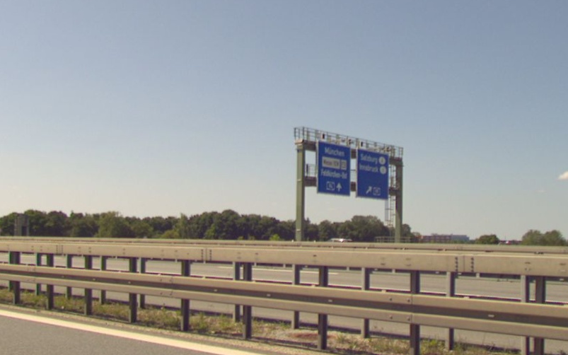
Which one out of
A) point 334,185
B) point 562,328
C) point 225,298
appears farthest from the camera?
point 334,185

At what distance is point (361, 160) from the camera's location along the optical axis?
63.0 m

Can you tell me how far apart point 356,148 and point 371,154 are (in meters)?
1.71

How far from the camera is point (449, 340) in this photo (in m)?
10.6

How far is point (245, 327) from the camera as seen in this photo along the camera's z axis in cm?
1146

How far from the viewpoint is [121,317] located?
12.4 meters

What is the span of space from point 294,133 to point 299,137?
0.92 meters

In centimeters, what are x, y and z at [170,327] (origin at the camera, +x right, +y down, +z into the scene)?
(-181, 233, 1111)

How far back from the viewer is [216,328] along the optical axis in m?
11.4

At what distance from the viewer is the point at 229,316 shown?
1202 centimetres

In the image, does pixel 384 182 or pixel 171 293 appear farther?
pixel 384 182

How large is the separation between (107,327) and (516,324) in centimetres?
604

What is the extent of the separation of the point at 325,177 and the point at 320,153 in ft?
6.50

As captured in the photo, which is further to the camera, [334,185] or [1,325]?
[334,185]

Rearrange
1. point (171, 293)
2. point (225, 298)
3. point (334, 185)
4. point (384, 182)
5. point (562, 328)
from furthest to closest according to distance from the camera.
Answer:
point (384, 182)
point (334, 185)
point (171, 293)
point (225, 298)
point (562, 328)

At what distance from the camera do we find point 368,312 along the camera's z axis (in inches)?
304

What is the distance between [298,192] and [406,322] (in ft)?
164

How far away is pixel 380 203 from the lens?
6502 cm

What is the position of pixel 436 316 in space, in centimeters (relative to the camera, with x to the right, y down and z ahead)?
(157, 139, 729)

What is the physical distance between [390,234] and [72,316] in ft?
192

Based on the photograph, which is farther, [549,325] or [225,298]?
[225,298]

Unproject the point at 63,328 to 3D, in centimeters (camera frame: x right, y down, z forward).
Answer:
(-325, 215, 1018)

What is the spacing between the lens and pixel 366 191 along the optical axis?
63.4m
